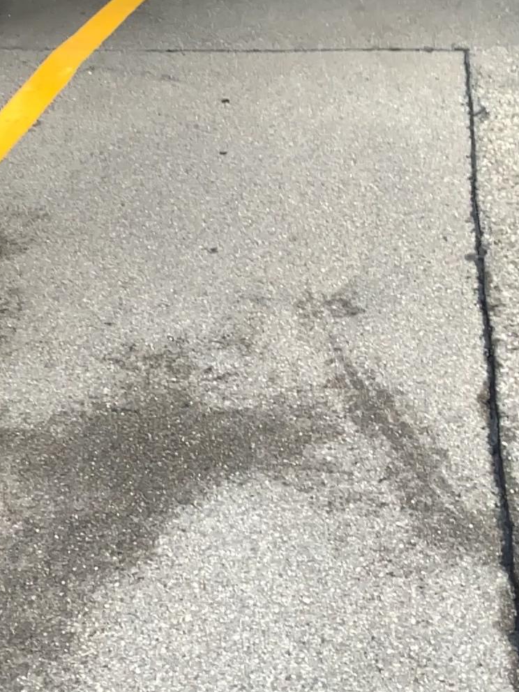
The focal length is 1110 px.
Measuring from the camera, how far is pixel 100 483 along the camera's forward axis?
2292 millimetres

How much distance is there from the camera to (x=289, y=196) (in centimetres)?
334

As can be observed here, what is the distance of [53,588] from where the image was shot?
2055 mm

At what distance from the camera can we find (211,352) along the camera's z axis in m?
2.68

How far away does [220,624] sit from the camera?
1958 mm

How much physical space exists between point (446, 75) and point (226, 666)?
279 cm

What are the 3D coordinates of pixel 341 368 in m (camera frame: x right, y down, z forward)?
(0.19, 0.05, 2.58)

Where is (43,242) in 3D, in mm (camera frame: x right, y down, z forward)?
(-626, -298, 3203)

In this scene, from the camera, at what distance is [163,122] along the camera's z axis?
12.6 feet

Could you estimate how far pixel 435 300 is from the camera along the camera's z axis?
2804 millimetres

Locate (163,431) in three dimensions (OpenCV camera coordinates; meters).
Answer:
(-0.21, 0.19, 2.43)

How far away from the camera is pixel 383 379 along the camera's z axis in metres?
2.54

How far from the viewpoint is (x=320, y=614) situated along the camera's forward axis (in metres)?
1.97

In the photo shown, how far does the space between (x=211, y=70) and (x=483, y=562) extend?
269cm

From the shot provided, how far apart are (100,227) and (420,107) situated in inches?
50.6
